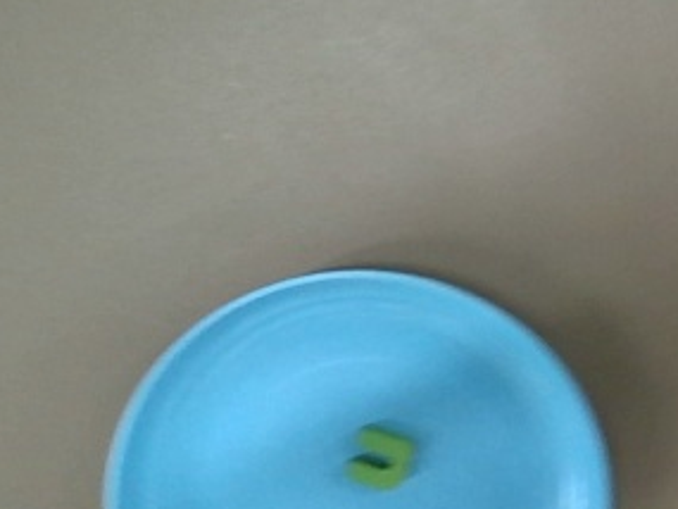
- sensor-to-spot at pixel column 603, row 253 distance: 0.365 meters
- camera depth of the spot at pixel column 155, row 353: 0.391 meters
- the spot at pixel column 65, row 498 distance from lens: 0.404 meters
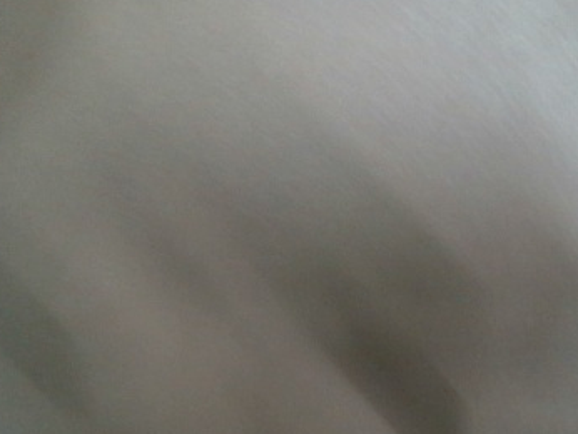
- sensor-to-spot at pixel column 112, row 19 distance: 0.167 meters
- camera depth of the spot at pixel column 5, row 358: 0.186 meters
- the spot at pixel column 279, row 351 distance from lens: 0.165 meters
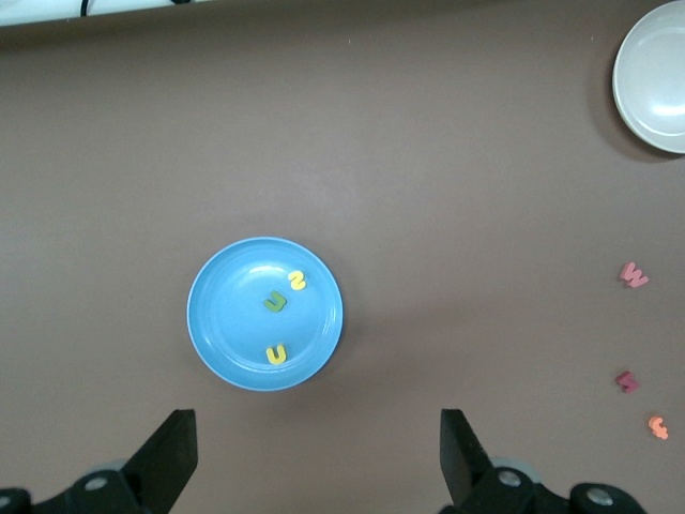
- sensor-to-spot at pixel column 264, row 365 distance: 0.544 meters
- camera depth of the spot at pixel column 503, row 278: 0.563 meters
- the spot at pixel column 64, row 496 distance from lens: 0.101 meters
